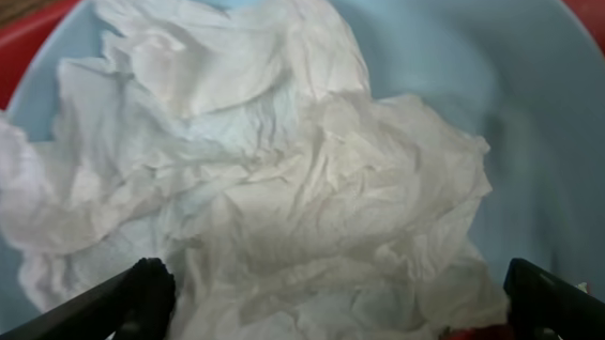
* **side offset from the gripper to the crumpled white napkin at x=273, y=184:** Left by 18 millimetres.
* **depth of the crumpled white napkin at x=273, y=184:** 98 millimetres.
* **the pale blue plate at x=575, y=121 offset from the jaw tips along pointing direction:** 36 millimetres.
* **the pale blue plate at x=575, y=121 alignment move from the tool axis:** Right by 79 millimetres / up by 32 millimetres.
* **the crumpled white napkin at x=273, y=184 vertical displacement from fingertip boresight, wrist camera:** Up by 21 millimetres.
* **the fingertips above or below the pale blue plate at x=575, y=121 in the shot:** Below.
